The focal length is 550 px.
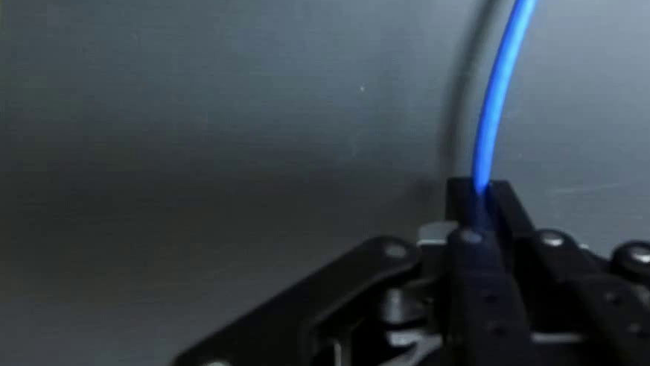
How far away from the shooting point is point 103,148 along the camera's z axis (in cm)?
19.0

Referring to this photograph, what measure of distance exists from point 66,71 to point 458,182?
12.9cm

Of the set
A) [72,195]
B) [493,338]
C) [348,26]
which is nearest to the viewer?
[493,338]

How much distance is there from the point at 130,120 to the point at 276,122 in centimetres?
4.7

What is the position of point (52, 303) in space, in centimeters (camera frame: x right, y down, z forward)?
(-9.4, 4.2, 20.5)

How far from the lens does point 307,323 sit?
9.8 centimetres

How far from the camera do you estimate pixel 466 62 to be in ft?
0.572

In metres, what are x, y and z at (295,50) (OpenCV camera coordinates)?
(-0.009, -0.043, 0.177)

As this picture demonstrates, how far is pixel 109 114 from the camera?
0.612 ft

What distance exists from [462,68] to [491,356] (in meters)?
0.116

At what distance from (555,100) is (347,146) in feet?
0.236

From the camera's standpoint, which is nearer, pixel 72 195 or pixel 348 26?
pixel 348 26

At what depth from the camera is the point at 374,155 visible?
0.184 metres

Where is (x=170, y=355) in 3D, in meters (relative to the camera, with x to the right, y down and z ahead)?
(-0.055, 0.062, 0.208)

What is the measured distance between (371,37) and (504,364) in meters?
0.122

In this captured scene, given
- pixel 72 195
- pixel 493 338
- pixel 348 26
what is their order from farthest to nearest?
1. pixel 72 195
2. pixel 348 26
3. pixel 493 338

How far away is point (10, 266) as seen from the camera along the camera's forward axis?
202mm

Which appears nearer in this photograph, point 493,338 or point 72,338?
point 493,338

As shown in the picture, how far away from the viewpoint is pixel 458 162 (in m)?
0.183

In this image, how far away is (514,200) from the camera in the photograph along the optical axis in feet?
0.484

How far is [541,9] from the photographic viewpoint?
0.169 m

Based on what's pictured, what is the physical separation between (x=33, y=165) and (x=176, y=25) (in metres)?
0.067

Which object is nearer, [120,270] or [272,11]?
[272,11]
